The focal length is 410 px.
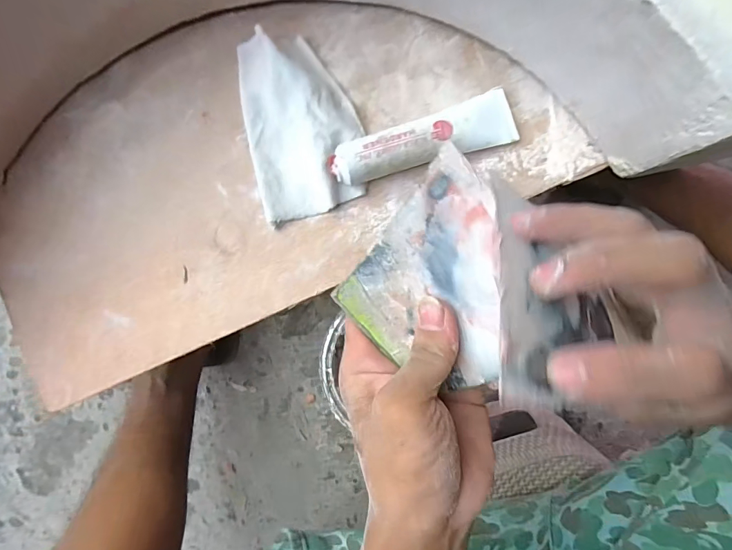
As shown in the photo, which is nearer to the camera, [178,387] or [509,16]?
[509,16]

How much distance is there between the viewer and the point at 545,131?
379mm

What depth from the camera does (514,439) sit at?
18.76 inches

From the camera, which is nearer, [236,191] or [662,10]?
[662,10]

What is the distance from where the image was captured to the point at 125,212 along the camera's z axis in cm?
39.0

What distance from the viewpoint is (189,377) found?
51.0cm

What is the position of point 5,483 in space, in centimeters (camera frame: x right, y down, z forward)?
(-54.9, 31.7, 63.0)

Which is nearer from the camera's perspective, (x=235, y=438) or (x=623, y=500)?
(x=623, y=500)

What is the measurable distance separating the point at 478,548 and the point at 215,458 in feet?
1.383

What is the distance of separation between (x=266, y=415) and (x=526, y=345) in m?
0.545

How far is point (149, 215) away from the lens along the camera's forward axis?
15.29 inches

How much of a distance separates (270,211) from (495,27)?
250 millimetres

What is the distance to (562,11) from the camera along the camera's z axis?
28.9cm

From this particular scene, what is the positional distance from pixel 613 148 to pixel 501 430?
0.435 m

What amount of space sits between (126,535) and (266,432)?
24.9cm

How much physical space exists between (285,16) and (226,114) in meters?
0.114

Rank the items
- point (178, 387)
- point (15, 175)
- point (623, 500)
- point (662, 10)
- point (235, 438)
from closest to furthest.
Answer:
point (662, 10) < point (623, 500) < point (15, 175) < point (178, 387) < point (235, 438)

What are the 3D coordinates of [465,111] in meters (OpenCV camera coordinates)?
(0.086, -0.141, 0.358)

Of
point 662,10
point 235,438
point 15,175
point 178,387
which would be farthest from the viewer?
point 235,438

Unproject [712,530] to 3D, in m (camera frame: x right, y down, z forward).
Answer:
(0.243, 0.180, 0.291)

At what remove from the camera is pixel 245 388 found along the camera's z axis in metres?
0.629

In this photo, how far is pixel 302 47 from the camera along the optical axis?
1.250ft

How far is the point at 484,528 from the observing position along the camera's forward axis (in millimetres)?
379
